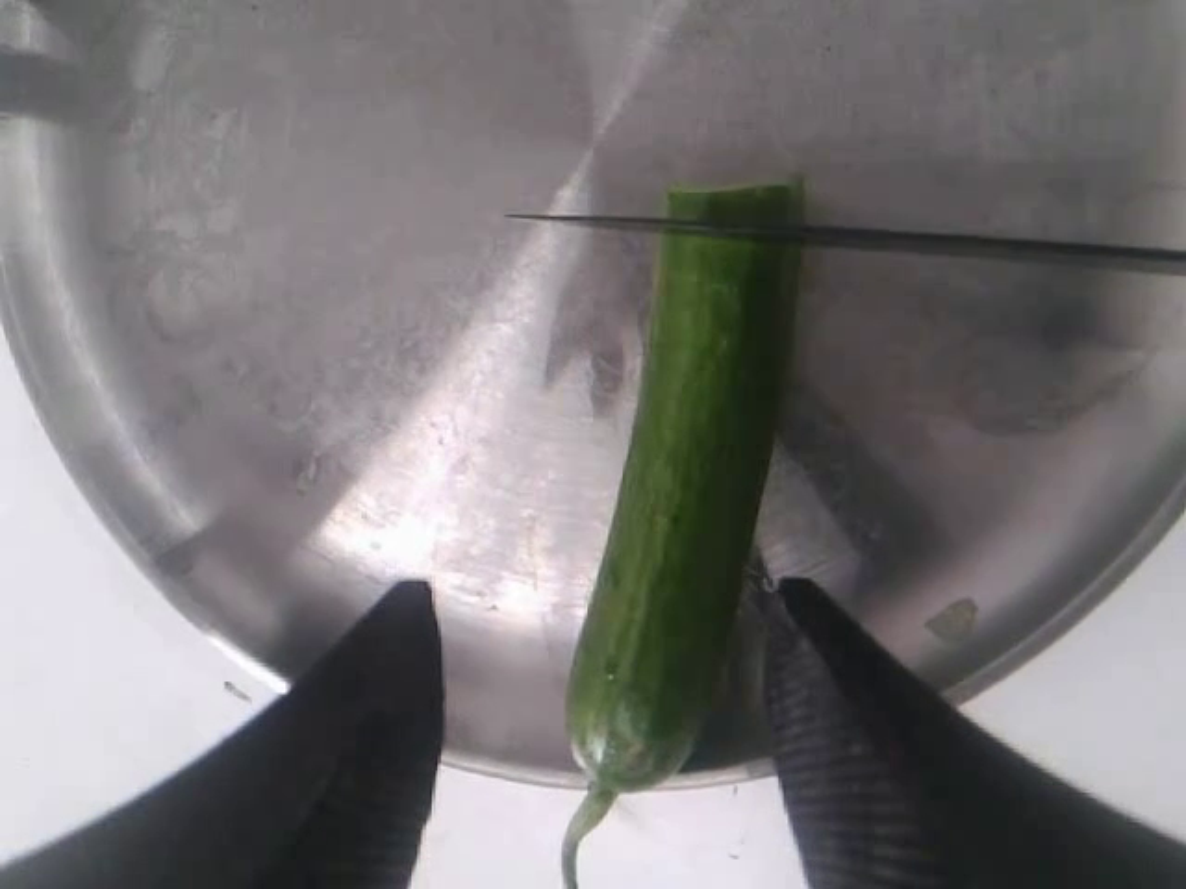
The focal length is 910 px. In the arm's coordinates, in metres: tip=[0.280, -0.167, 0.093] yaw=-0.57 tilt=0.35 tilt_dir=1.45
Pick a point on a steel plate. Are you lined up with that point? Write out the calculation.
Steel plate: at (323, 380)
Spot straight below the gripper: (654, 539)
Gap right in the image ≈ -0.074 m
Gap up in the image ≈ 0.032 m
Image right, in the arm's axes = (cos(yaw), sin(yaw)) = (cos(-0.57), sin(-0.57)) = (0.842, -0.540)
Image up, in the arm's axes = (-sin(yaw), cos(yaw)) = (0.540, 0.842)
Move = gap right × image right + gap up × image up = -0.074 × (0.842, -0.540) + 0.032 × (0.540, 0.842) = (-0.045, 0.067) m
Goal = tip + move = (0.280, -0.167) + (-0.045, 0.067) = (0.235, -0.100) m
Length of the move = √((-0.045)² + 0.067²) = 0.081 m
Lined up (within 0.02 m)? 0.081 ≥ 0.02, so no
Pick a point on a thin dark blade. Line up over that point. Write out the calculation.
Thin dark blade: at (1155, 260)
Spot straight below the gripper: (654, 539)
Gap right in the image ≈ 0.093 m
Gap up in the image ≈ 0.056 m
Image right, in the arm's axes = (cos(yaw), sin(yaw)) = (cos(-0.57), sin(-0.57)) = (0.842, -0.540)
Image up, in the arm's axes = (-sin(yaw), cos(yaw)) = (0.540, 0.842)
Move = gap right × image right + gap up × image up = 0.093 × (0.842, -0.540) + 0.056 × (0.540, 0.842) = (0.109, -0.003) m
Goal = tip + move = (0.280, -0.167) + (0.109, -0.003) = (0.389, -0.170) m
Length of the move = √(0.109² + (-0.003)²) = 0.109 m
Lined up before moving (within 0.02 m)? 0.109 ≥ 0.02, so no
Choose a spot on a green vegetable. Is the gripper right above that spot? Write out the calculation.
Green vegetable: at (727, 273)
Spot straight below the gripper: (654, 539)
Gap right in the image ≈ 0.015 m
Gap up in the image ≈ 0.052 m
Image right, in the arm's axes = (cos(yaw), sin(yaw)) = (cos(-0.57), sin(-0.57)) = (0.842, -0.540)
Image up, in the arm's axes = (-sin(yaw), cos(yaw)) = (0.540, 0.842)
Move = gap right × image right + gap up × image up = 0.015 × (0.842, -0.540) + 0.052 × (0.540, 0.842) = (0.041, 0.036) m
Goal = tip + move = (0.280, -0.167) + (0.041, 0.036) = (0.321, -0.131) m
Length of the move = √(0.041² + 0.036²) = 0.055 m
Lined up (within 0.02 m)? 0.055 ≥ 0.02, so no
